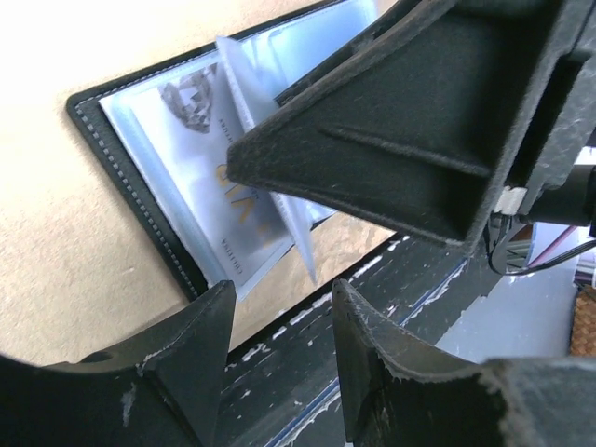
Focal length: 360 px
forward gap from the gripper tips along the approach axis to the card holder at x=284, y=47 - 0.088 m
